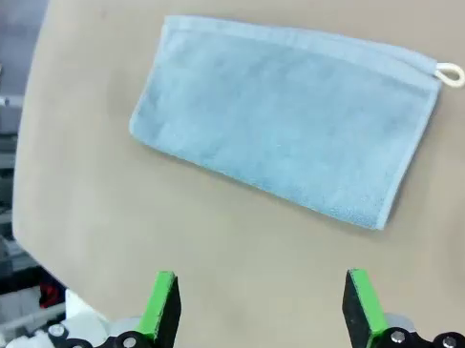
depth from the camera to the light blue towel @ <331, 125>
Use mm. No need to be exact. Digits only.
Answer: 336
